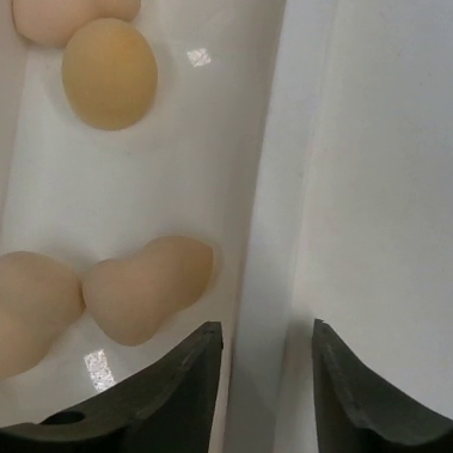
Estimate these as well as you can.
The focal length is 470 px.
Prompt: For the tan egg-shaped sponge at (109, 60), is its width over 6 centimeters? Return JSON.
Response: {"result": false}

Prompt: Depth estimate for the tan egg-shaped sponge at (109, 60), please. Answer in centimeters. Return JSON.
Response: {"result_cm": 19.1}

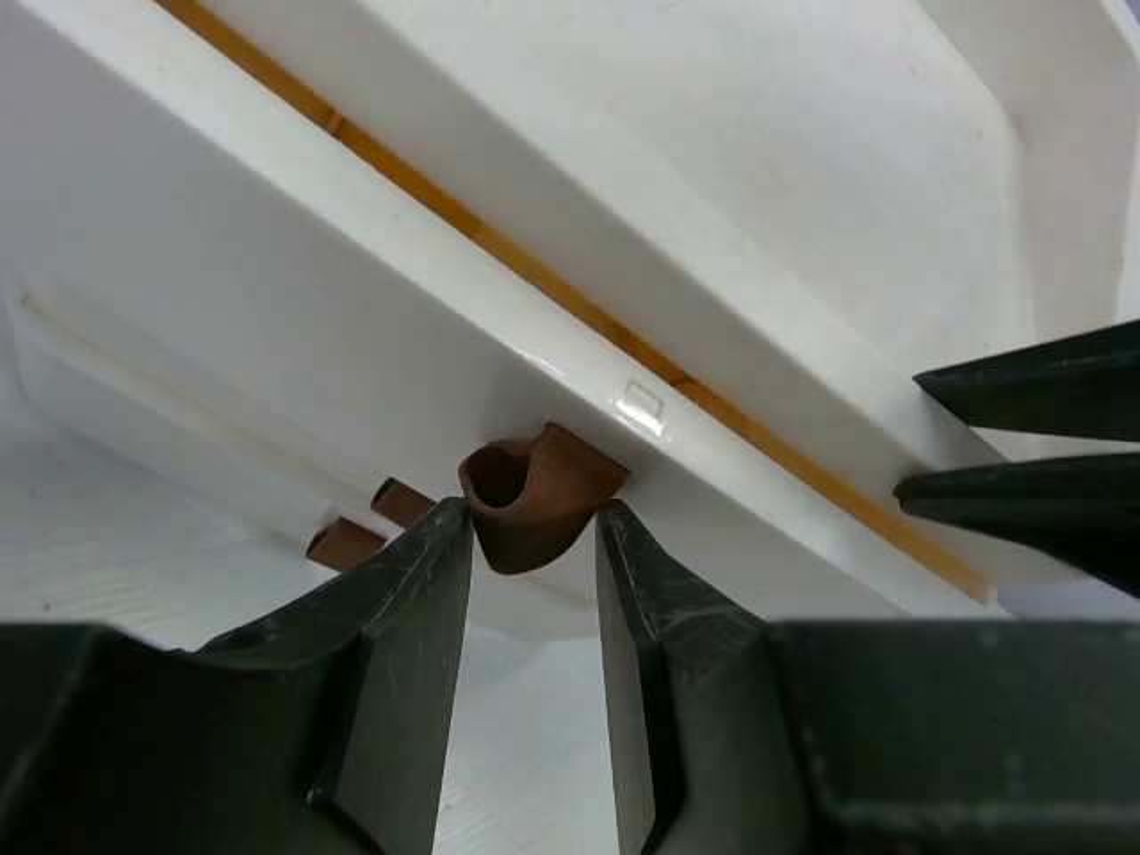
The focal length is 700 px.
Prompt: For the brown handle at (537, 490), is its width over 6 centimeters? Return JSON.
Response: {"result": false}

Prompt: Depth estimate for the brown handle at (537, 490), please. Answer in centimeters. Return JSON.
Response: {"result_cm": 13.1}

